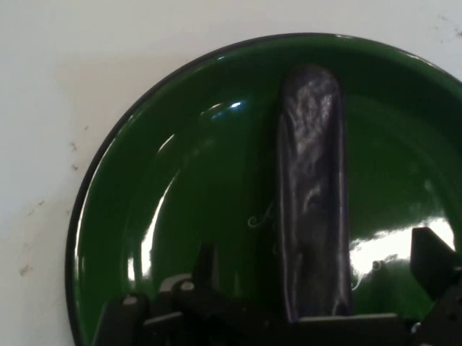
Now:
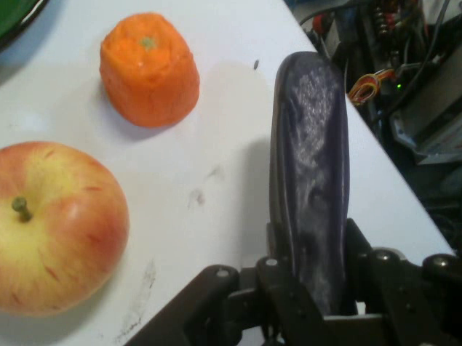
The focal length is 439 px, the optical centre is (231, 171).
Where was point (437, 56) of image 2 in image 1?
out of view
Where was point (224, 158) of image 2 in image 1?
out of view
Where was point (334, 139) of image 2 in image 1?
moved
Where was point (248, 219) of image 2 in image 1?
out of view
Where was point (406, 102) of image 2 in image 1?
out of view
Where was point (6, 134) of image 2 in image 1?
out of view
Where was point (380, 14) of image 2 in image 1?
out of view
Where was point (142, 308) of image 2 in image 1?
out of view
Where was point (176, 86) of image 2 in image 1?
out of view
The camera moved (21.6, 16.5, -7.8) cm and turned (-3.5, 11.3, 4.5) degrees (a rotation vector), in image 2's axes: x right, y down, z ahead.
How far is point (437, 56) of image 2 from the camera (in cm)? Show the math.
In image 1: out of view, so can't triangulate
Estimated depth ≈ 52.5 cm
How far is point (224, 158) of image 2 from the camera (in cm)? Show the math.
In image 1: out of view, so can't triangulate
Estimated depth ≈ 28.7 cm
